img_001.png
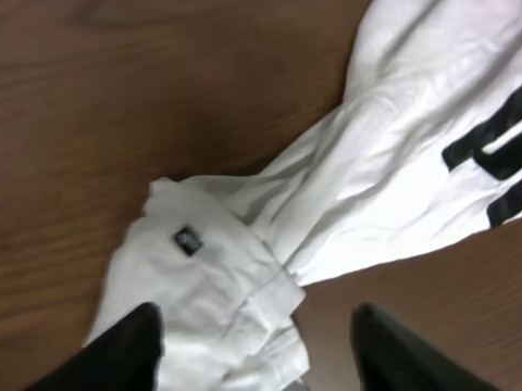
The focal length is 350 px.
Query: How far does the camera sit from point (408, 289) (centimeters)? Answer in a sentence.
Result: In this image, the depth of point (408, 289) is roughly 26.2 centimeters.
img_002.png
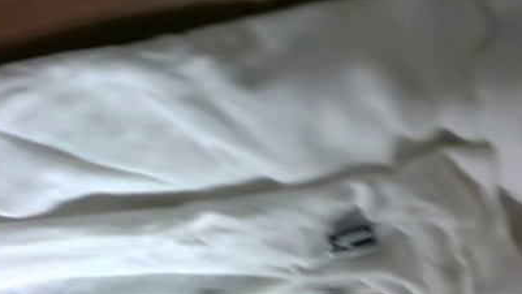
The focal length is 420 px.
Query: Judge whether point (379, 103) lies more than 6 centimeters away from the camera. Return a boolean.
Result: true
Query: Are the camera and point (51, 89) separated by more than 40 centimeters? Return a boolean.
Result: false
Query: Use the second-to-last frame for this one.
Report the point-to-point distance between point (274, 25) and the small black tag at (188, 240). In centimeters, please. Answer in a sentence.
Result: Taking depth into account, point (274, 25) and the small black tag at (188, 240) are 21.0 centimeters apart.
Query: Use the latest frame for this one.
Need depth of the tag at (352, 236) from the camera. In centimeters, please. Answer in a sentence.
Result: The distance from the camera to the tag at (352, 236) is 16.1 centimeters.
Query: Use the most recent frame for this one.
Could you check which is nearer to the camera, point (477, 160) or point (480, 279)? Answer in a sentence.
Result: Comparing how far point (477, 160) and point (480, 279) are from the camera, the nearer is point (477, 160).
